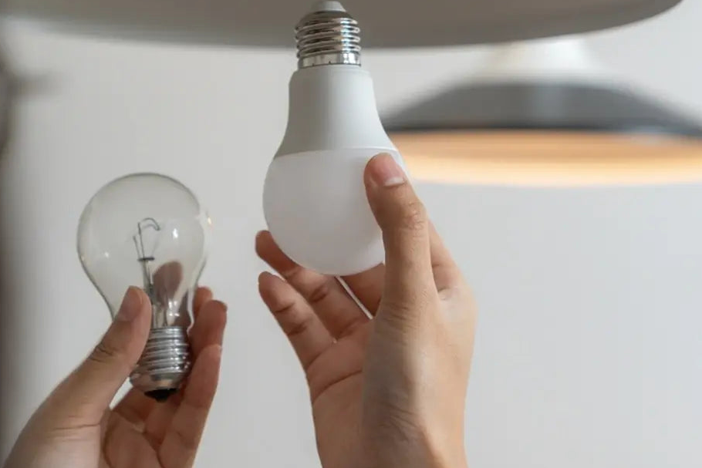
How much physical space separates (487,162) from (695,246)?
63cm

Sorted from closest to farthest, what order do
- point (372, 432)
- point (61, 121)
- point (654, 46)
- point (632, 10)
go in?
point (632, 10)
point (372, 432)
point (61, 121)
point (654, 46)

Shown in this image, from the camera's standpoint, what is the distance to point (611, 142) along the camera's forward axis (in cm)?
62

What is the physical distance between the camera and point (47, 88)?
1035 millimetres

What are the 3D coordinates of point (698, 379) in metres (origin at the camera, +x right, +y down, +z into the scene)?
(0.49, 0.20, 1.25)

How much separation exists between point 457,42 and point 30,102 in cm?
72

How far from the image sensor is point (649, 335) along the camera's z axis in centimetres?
124

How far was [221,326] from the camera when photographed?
0.62 m

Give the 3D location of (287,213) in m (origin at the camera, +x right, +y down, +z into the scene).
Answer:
(-0.03, -0.01, 0.40)

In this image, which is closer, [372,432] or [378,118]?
[378,118]

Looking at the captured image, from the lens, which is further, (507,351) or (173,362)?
(507,351)

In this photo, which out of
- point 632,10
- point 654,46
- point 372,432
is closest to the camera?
point 632,10

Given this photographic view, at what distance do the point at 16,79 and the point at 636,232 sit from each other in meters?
0.83

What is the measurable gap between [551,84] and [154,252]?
0.90 ft

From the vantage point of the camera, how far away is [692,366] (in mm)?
1252

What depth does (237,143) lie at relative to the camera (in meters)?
1.14

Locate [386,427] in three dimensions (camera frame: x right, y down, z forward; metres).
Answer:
(0.02, 0.11, 0.50)

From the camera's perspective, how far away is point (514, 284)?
122 cm

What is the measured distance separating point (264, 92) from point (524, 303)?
452 mm

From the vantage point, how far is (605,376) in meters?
1.24

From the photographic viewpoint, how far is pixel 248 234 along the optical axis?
113cm

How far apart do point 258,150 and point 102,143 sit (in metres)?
0.19

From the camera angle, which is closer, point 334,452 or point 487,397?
point 334,452
